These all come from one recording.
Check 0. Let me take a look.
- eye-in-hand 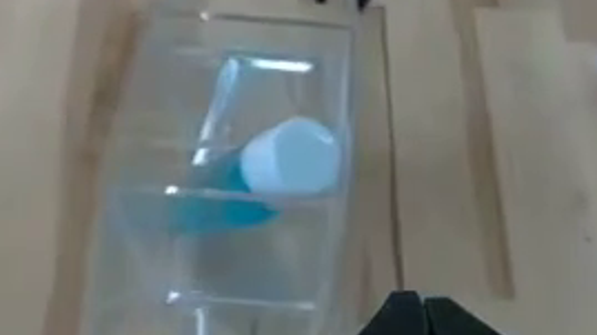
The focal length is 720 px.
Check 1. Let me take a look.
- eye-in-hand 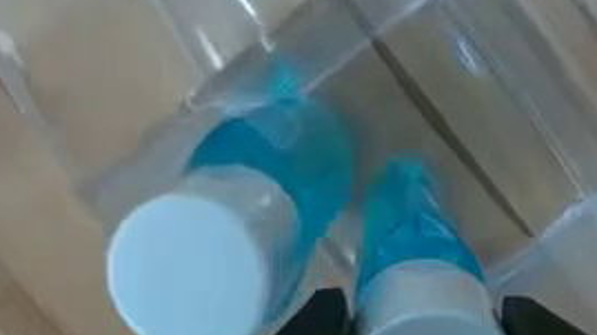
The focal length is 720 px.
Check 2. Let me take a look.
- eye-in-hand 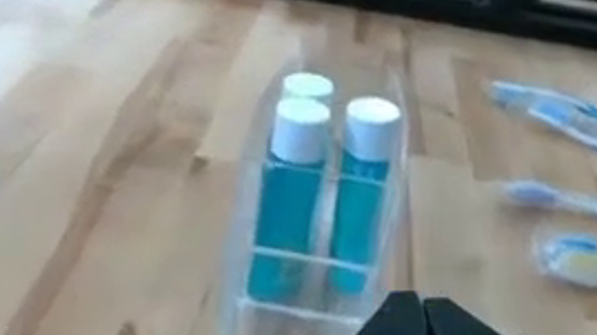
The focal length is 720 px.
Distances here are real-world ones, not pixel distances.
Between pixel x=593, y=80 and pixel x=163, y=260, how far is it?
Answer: Approx. 0.461 m
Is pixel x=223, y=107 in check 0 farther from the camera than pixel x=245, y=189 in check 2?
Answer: No
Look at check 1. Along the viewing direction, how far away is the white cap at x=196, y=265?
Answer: Approx. 0.093 m
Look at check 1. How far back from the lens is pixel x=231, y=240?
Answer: Approx. 0.092 m
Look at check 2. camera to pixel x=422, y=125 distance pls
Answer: Approx. 0.526 m
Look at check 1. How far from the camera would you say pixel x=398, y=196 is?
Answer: Approx. 0.146 m
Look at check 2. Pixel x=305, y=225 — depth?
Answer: Approx. 0.321 m
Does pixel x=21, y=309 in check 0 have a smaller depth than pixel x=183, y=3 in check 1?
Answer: No
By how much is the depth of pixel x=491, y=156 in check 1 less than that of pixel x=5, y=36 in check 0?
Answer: 0.209 m
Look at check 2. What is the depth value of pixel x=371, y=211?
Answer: Approx. 0.324 m
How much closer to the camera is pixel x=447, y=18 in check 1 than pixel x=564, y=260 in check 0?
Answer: 0.123 m
